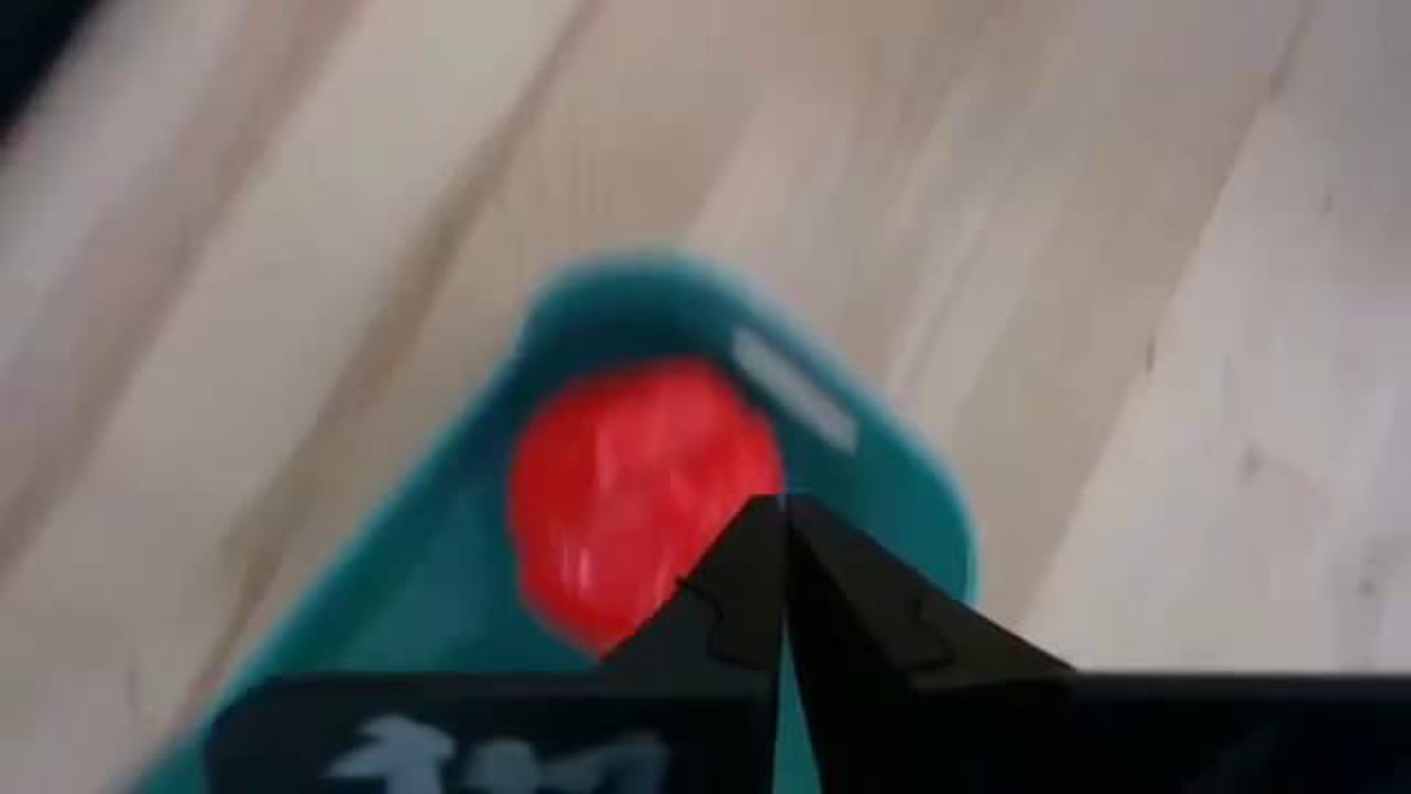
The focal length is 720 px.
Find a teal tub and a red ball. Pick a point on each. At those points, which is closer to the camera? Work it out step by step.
Teal tub: at (413, 607), depth ≈ 16.8 cm
Red ball: at (644, 451), depth ≈ 13.3 cm
Comparison: 13.3 < 16.8
Answer: red ball
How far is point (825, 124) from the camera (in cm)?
19.3
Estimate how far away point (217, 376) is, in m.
0.161
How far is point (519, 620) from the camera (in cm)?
17.2
